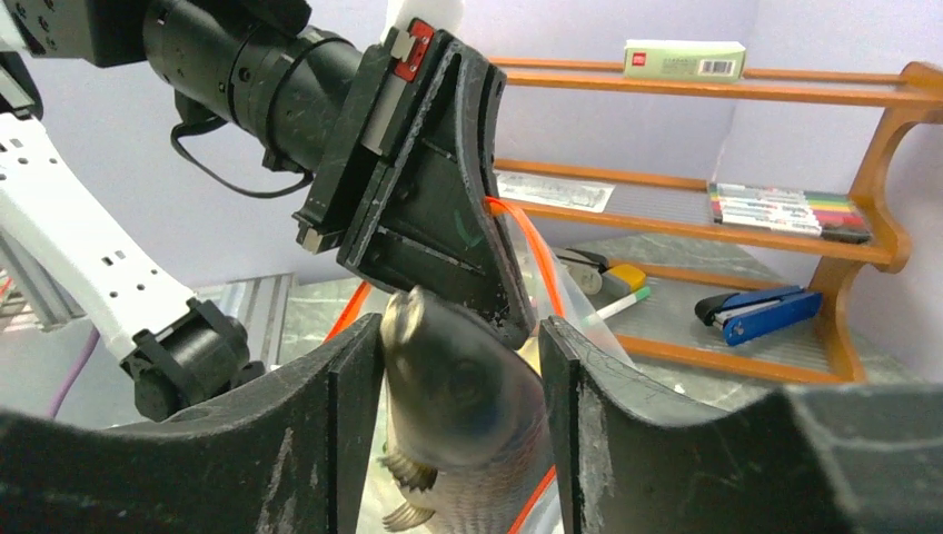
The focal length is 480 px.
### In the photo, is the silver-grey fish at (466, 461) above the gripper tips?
no

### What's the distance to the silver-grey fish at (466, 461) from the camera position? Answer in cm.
13.2

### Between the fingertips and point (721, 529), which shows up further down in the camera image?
point (721, 529)

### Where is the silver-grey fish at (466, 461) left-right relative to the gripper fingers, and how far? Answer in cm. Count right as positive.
0.2

